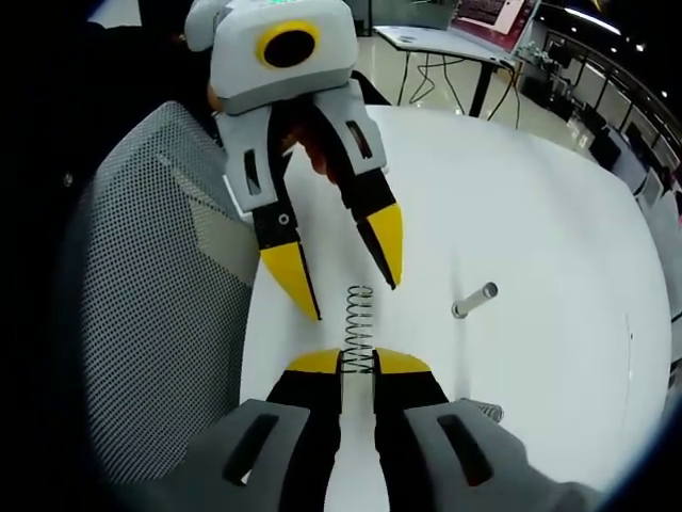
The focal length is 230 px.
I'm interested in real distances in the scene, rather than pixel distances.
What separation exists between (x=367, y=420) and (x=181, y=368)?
0.163m

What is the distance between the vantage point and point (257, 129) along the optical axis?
10.3 cm

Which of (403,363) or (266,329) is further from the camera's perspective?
(266,329)

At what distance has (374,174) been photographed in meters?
0.123

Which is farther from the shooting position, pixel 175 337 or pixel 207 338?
pixel 207 338

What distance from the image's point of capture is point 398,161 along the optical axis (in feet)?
0.937

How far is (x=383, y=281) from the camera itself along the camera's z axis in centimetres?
20.5

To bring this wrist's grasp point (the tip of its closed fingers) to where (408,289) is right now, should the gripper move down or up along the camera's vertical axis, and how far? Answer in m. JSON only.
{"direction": "up", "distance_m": 0.029}

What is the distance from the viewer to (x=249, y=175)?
11.0 centimetres

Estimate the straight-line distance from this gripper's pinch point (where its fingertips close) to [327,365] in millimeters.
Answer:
39

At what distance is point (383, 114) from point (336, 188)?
21.2cm

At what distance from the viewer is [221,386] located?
17.0 cm

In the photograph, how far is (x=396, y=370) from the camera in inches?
3.32

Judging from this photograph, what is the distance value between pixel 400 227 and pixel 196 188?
0.194m

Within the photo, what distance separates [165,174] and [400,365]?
8.87 inches

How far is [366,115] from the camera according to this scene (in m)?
0.116

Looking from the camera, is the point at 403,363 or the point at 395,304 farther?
the point at 395,304

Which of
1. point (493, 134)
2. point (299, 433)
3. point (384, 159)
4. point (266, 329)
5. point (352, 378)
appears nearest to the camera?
point (299, 433)

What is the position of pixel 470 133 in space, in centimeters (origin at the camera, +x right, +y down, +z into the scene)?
(22.2, -21.8, 32.8)

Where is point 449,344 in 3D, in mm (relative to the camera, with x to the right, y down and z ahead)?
(87, 79, 171)

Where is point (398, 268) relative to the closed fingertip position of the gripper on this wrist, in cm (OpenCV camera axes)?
(2.5, -5.3, 0.6)

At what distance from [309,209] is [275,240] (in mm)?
141

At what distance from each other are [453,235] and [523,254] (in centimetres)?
9.7

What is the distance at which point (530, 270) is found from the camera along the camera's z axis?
0.198 m

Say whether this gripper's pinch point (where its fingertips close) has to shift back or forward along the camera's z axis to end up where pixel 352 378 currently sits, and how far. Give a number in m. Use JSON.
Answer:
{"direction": "forward", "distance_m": 0.038}

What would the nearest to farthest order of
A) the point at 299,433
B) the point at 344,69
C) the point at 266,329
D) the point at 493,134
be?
the point at 299,433 < the point at 344,69 < the point at 266,329 < the point at 493,134

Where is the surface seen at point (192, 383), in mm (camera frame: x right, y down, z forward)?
(-141, 117, 140)
